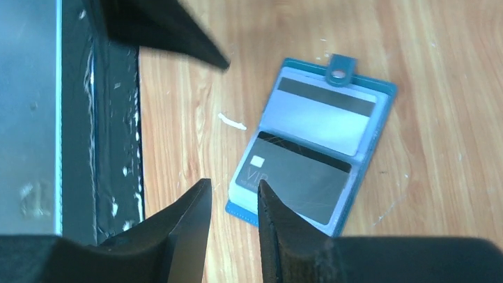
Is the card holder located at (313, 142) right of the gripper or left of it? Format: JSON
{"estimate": "right"}
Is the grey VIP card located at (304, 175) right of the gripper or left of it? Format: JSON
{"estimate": "right"}
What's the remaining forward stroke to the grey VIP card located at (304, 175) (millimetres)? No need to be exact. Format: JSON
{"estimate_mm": 63}
